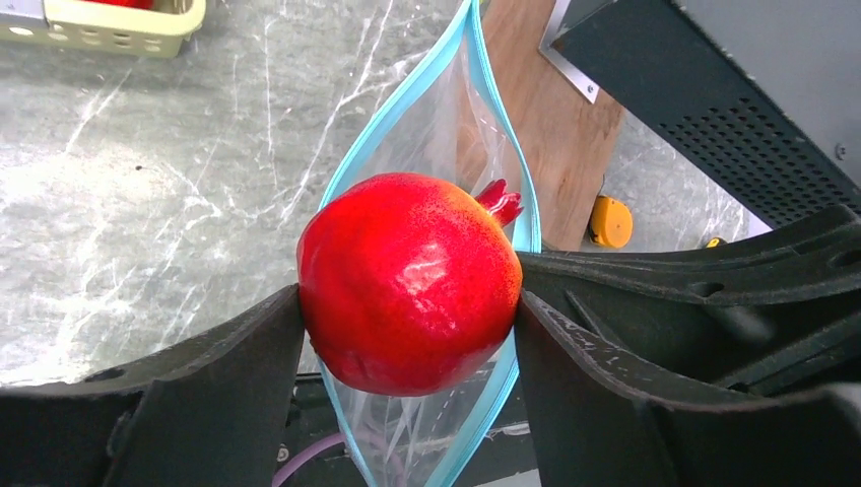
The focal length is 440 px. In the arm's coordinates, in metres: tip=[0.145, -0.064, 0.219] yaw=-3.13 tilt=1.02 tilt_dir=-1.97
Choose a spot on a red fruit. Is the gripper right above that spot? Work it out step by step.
Red fruit: pixel (407, 254)
Spot straight below the gripper: (411, 297)
Offset right in the image ≈ -0.021 m
Offset up in the image ≈ 0.015 m
Image right, in the arm's axes = (cos(yaw), sin(yaw)) = (cos(-3.13), sin(-3.13)) = (-1.000, -0.012)
Image up, in the arm's axes = (-sin(yaw), cos(yaw)) = (0.012, -1.000)
Move = offset right * image right + offset up * image up = -0.021 * (-1.000, -0.012) + 0.015 * (0.012, -1.000) = (0.021, -0.015) m
New position = tip + move = (0.145, -0.064) + (0.021, -0.015) = (0.166, -0.079) m
Length of the move = sqrt(0.021^2 + (-0.015)^2) = 0.026 m
Lined up (within 0.02 m)? 0.026 >= 0.02, so no
